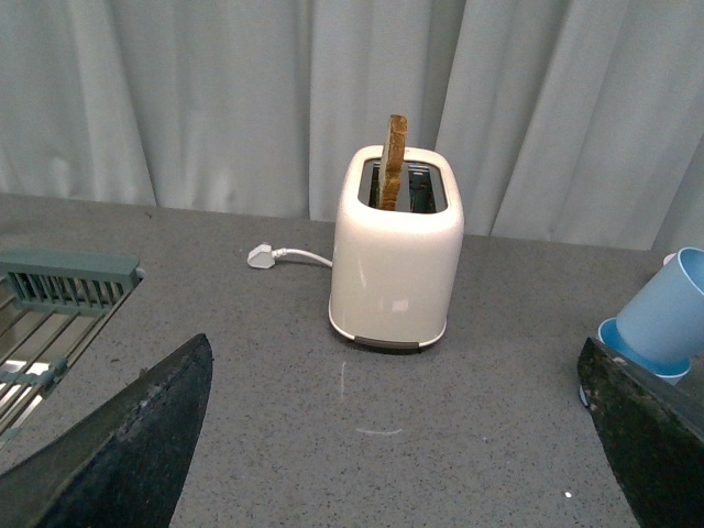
I want to know how far the point at (653,427) is from the camera. I need it in cm. Return JSON.
=> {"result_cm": 7.7}
What depth does the camera see the point at (546,120) at in cm? Return JSON.
=> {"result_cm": 60.1}
From where this photo was taken, how far away is the point at (453,429) in cm? Return JSON.
=> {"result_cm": 41.4}
Tell me the distance from the viewpoint to the point at (163,129). I need it in cm. Return JSON.
=> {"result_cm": 69.6}
In this image, is the point at (504,492) over 60cm away from the camera? Return JSON.
=> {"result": false}
How far is the point at (426,21) from me, looking through this camera in cm? Return JSON.
=> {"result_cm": 57.1}
